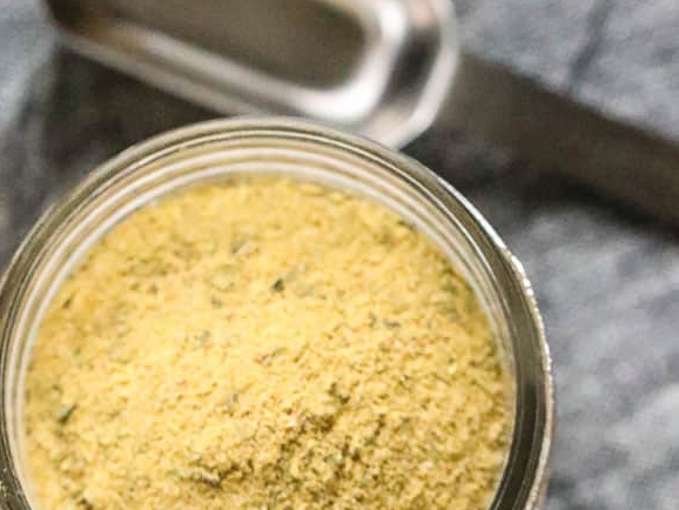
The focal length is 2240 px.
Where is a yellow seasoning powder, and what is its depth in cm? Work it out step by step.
Position in the image: (266, 413)
Edges: (28, 461), (499, 369)
Apparent size = √((499 - 28)² + (461 - 369)²) = 480 px
Real size ≈ 5.8 cm
Depth = focal length × real size / apparent size = 2240 × 5.8 / 480 = 27.1 cm
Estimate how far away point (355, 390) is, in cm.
26.5
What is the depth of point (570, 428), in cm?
31.7
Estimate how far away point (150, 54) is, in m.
0.334
